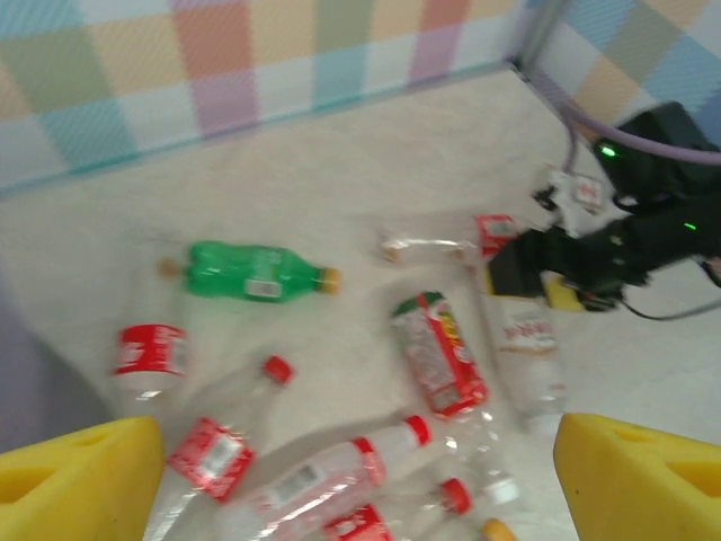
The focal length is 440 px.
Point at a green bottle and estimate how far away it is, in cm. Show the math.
Location: (254, 274)
Edges: (186, 266), (339, 280)
Size in pixels = √((339 − 186)² + (280 − 266)²) = 154 px
Real size ≈ 15.9 cm
Distance = focal length × real size / size in pixels = 440 × 15.9 / 154 = 45.4 cm
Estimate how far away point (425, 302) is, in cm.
45.4
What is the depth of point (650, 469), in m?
0.066
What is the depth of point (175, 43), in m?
0.510
